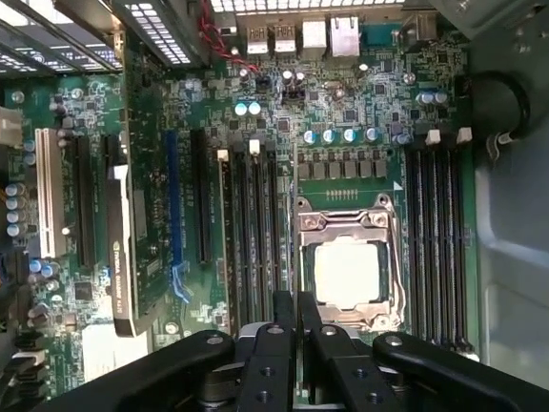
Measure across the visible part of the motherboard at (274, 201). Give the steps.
Real size ≈ 31.5 cm
Opposite edges: (10, 222), (472, 187)
Size in the image = √((472 - 10)² + (222 - 187)²) = 463 px
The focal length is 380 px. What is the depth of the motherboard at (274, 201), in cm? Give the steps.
Distance = focal length × real size / size in the image = 380 × 31.5 / 463 = 25.9 cm
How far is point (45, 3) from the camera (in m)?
0.16
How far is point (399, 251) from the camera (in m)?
0.26
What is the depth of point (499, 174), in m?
0.23
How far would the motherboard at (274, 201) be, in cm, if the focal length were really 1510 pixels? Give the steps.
Distance = focal length × real size / size in the image = 1510 × 31.5 / 463 = 102.7 cm
